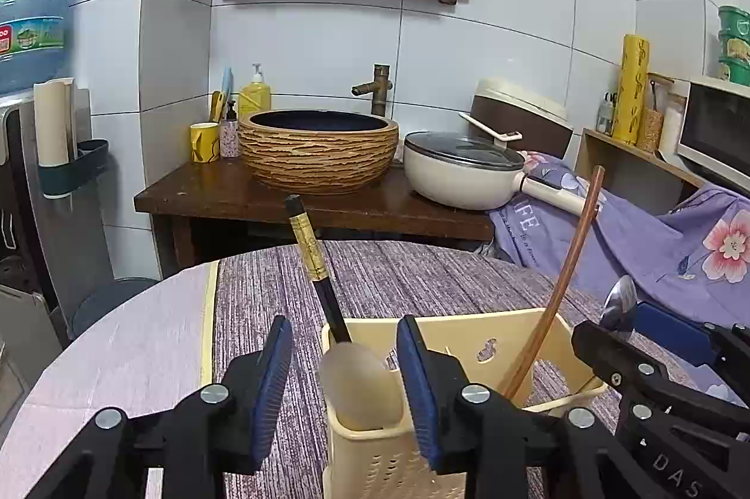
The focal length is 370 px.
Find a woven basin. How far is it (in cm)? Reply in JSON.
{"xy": [319, 149], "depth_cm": 69.9}
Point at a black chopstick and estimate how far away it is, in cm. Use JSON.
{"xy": [316, 276], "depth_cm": 17.1}
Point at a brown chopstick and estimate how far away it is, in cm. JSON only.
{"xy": [562, 287], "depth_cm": 18.9}
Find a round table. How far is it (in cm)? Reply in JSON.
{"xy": [124, 358], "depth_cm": 31.4}
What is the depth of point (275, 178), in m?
0.76
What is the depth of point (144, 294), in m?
0.41
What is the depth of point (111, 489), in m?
0.04
